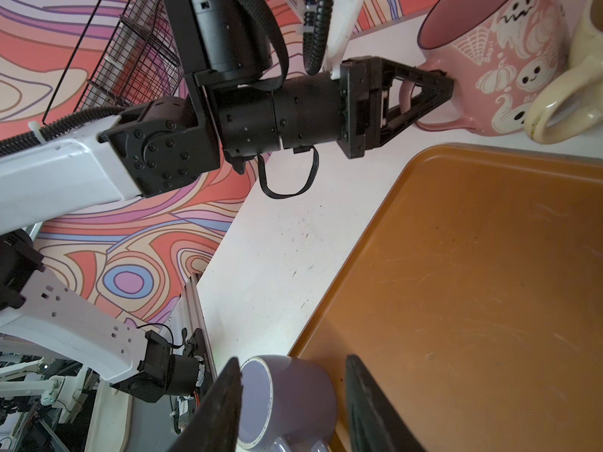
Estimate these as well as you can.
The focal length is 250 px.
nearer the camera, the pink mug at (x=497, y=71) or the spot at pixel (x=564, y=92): The spot at pixel (x=564, y=92)
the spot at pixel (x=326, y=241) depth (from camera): 40 cm
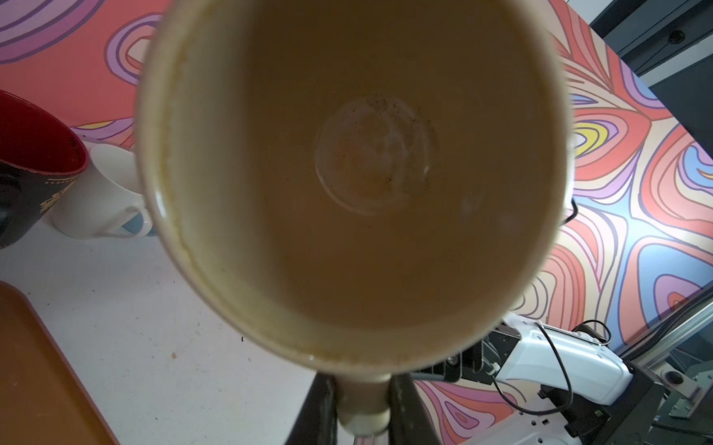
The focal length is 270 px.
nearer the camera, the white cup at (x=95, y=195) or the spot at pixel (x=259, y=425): The white cup at (x=95, y=195)
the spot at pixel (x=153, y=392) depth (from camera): 31 cm
